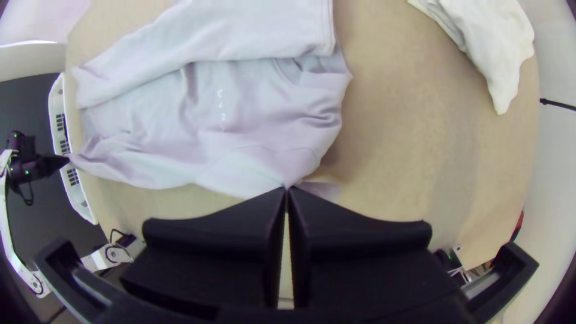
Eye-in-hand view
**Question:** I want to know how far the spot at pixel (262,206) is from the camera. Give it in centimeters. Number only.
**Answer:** 7.0

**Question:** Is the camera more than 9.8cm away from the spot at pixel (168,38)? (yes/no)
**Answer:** yes

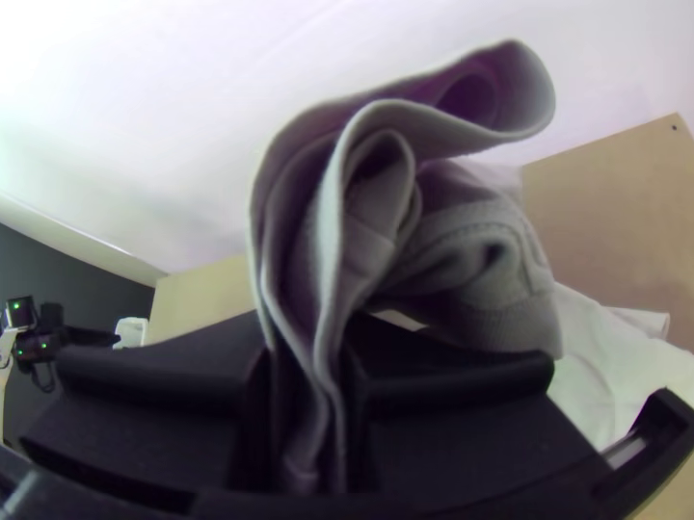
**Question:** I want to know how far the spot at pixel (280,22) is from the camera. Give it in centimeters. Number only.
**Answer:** 29.9

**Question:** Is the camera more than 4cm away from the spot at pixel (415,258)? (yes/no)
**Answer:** yes

